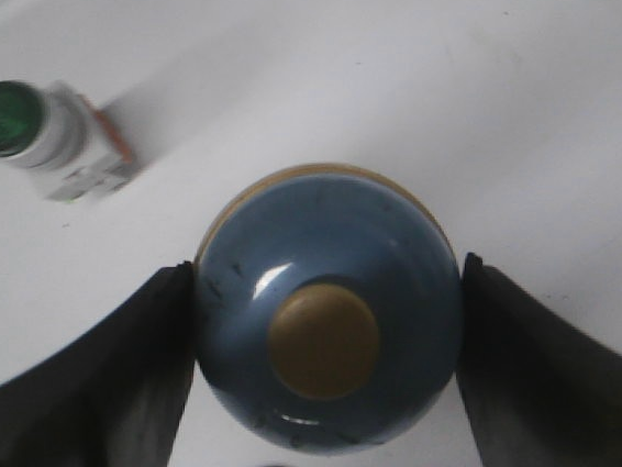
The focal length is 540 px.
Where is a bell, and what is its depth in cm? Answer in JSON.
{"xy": [328, 308], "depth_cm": 8.8}
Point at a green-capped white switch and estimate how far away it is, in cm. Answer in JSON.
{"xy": [40, 137], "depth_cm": 17.7}
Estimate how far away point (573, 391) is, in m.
0.07
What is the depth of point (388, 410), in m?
0.10
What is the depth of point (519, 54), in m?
0.26
